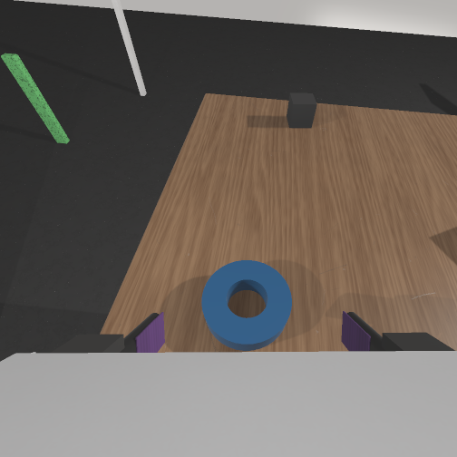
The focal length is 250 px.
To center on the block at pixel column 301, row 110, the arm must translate right.
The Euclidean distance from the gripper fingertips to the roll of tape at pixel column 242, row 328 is 54 mm.
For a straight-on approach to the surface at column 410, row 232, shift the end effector 166 mm right and 43 mm up.
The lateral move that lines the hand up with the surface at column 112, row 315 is 112 mm left.
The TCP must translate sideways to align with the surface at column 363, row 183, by 135 mm right.
